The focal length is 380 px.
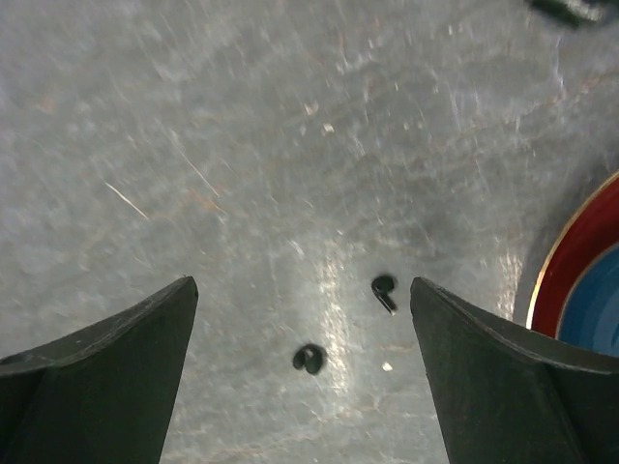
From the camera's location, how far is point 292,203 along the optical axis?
33.3 centimetres

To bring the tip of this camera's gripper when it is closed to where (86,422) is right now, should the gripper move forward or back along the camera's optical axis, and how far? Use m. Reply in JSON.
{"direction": "back", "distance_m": 0.074}

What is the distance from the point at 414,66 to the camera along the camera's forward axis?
295 millimetres

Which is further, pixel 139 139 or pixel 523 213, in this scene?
pixel 139 139

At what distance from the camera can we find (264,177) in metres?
0.34

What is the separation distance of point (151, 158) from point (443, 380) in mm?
362

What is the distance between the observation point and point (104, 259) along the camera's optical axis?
413 mm

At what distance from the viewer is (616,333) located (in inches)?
9.36

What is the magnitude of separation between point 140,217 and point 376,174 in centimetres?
24.9

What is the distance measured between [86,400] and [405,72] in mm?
300

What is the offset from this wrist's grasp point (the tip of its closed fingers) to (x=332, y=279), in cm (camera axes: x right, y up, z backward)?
(2.3, -1.9, -17.2)

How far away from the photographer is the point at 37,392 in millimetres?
61

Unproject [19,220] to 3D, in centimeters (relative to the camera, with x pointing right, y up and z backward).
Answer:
(-35.7, 1.5, -46.4)

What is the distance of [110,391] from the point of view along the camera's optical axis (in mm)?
84

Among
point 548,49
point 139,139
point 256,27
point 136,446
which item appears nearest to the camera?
point 136,446

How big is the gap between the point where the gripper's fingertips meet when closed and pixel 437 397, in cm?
6.1

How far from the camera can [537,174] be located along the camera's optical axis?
0.873ft

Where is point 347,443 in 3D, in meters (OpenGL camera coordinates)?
(0.034, -0.179, -0.319)

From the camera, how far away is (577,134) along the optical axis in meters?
0.26

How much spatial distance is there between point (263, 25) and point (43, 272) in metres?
0.38

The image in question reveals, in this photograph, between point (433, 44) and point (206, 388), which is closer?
point (433, 44)

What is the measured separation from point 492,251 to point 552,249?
4.3 centimetres

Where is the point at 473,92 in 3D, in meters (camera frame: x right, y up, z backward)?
(0.124, 0.105, -0.280)

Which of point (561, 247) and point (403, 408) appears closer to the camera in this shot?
point (561, 247)

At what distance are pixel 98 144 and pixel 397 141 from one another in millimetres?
325

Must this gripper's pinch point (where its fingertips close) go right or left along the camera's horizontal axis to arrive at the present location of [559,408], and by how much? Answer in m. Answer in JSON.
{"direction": "right", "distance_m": 0.044}

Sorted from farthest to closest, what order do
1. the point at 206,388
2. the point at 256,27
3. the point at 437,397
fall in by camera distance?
the point at 206,388 → the point at 256,27 → the point at 437,397
